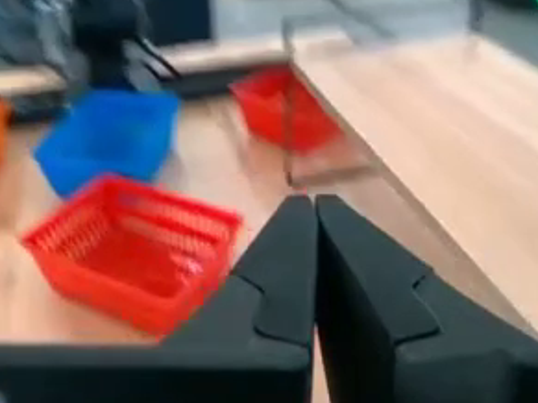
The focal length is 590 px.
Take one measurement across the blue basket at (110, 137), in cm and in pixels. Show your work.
True span ≈ 15.1 cm
Edge pixels: (33, 152), (172, 127)
Apparent span = √((172 - 33)² + (152 - 127)²) = 141 px
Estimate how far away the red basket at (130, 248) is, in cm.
52.2
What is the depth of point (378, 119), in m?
0.468
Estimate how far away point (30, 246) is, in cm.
47.5
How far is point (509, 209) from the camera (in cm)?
36.7
